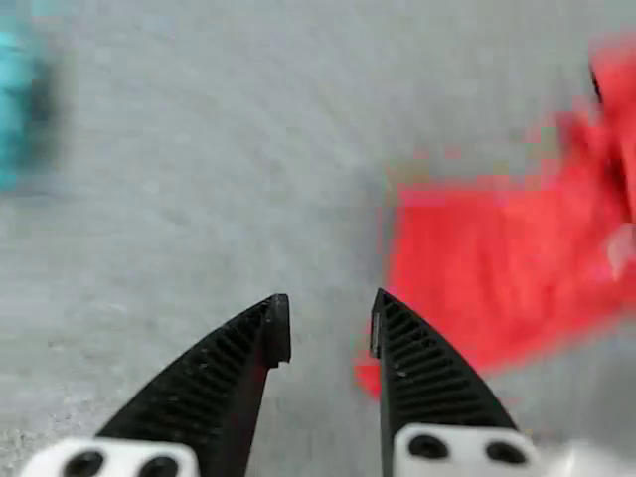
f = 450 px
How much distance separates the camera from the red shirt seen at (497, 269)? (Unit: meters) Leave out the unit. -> 0.320
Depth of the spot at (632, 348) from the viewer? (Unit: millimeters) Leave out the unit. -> 339
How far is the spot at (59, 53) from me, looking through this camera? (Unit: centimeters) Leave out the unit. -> 29.3
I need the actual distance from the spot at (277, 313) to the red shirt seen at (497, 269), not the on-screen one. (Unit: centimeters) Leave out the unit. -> 24.0
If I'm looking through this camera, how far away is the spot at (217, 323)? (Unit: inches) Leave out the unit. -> 11.5
